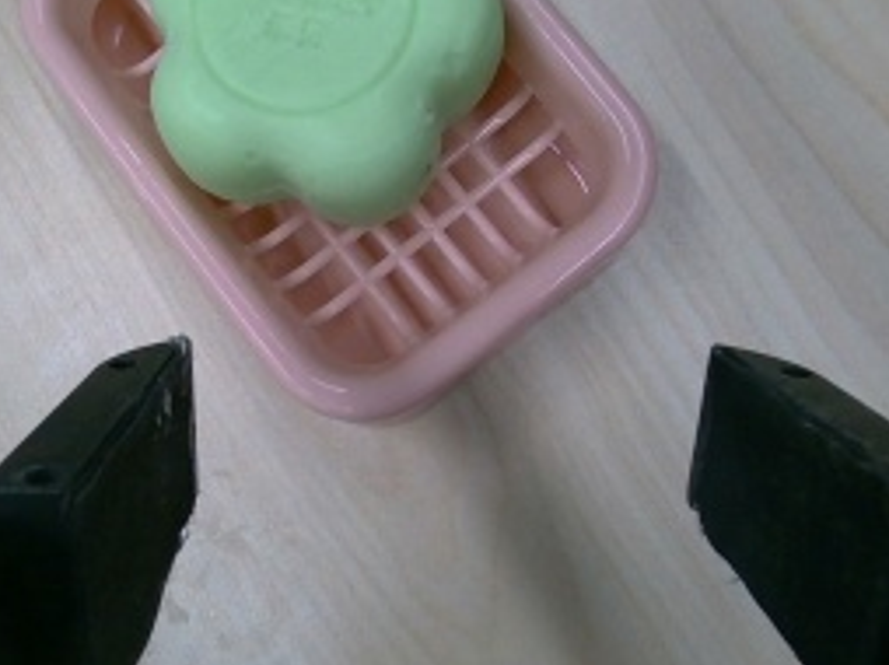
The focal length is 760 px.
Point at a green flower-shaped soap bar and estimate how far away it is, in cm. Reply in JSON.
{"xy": [327, 8], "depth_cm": 12.8}
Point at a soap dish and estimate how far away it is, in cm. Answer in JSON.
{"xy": [379, 306], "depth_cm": 16.5}
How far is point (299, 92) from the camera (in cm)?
12.7
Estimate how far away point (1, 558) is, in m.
0.07
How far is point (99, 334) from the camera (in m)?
0.18
